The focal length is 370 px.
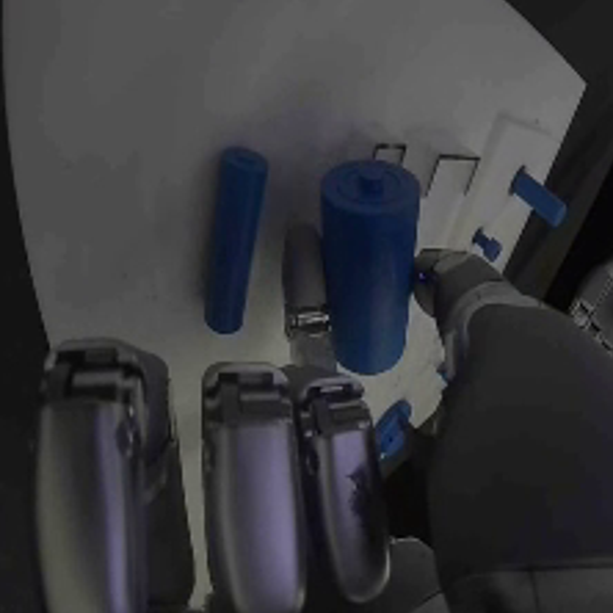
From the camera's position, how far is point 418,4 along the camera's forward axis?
0.402 ft

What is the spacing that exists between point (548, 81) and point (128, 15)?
26.4cm

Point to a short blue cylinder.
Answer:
(368, 260)

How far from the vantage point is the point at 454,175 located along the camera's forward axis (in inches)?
6.54

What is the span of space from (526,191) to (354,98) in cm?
17.7

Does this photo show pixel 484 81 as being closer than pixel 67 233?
No

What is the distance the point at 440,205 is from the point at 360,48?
80 millimetres

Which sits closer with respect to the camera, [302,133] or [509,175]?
[302,133]

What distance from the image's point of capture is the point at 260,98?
0.110 meters

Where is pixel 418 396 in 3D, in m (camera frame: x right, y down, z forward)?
(0.120, 0.078, 0.384)

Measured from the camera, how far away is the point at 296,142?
12.7 centimetres

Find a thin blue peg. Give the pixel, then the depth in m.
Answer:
(236,236), 0.116 m

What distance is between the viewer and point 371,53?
124 millimetres

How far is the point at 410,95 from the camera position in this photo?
0.146 meters

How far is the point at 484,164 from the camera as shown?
20.8 cm

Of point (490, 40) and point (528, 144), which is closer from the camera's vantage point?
point (490, 40)

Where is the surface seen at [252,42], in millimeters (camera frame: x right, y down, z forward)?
(-18, -61, 99)

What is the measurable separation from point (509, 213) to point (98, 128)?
29.4 centimetres

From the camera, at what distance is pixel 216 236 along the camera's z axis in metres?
0.118
